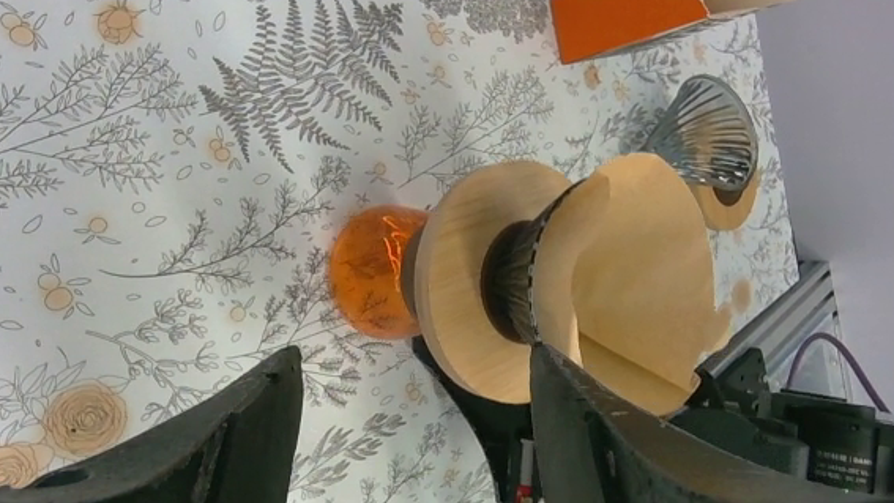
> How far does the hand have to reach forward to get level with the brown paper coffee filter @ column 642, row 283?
Roughly 88 millimeters ahead of the tips.
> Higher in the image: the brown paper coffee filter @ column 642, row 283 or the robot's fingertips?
The brown paper coffee filter @ column 642, row 283 is higher in the image.
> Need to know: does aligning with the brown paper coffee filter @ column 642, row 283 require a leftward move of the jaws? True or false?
False
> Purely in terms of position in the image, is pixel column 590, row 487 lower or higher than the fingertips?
Pixel column 590, row 487 is lower in the image.
